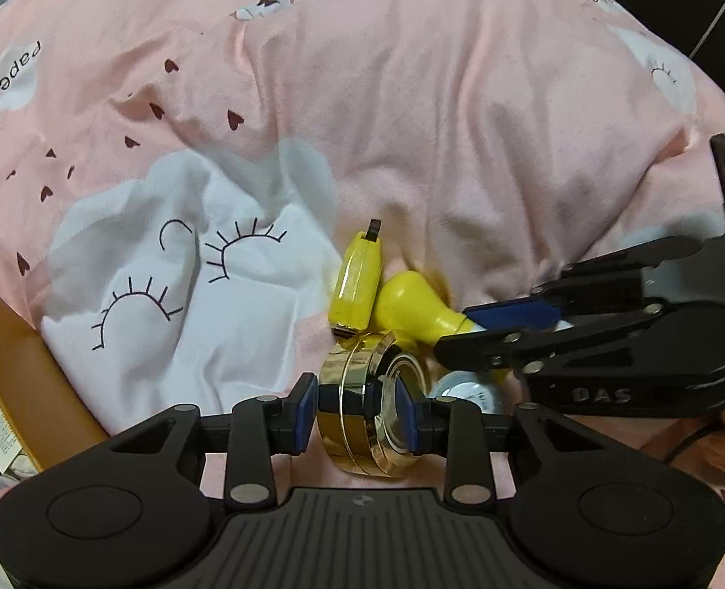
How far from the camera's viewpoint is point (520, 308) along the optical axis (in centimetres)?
18.2

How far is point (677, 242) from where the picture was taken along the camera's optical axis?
0.482 feet

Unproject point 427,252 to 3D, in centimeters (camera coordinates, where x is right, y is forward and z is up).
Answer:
(3.6, 20.4, 2.3)

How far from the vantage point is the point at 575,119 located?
16.2cm

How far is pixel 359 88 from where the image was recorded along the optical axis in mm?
194

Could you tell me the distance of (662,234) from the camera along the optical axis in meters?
0.159

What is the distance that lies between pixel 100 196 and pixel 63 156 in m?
0.084

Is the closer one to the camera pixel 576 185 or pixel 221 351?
pixel 576 185

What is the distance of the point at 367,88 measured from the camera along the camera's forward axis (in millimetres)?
193

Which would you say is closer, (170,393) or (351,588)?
(351,588)

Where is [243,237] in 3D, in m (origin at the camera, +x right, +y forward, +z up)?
(-0.075, 0.227, 0.035)

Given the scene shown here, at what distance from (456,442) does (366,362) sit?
66 mm

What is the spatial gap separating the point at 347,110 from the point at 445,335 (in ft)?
0.446

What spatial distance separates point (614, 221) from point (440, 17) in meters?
0.158

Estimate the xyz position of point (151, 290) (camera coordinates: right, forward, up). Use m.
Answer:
(-0.118, 0.188, 0.002)

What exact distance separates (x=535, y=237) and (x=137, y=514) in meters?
0.198

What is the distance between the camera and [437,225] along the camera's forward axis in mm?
192

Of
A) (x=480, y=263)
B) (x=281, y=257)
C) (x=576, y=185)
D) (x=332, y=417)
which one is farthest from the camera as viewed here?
(x=281, y=257)

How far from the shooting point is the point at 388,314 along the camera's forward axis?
19.4 cm

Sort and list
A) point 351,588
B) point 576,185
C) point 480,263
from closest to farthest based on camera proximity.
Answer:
point 351,588 < point 576,185 < point 480,263

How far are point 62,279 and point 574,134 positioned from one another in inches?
11.61

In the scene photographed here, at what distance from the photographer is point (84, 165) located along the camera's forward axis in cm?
18.9

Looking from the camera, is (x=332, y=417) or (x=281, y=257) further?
(x=281, y=257)
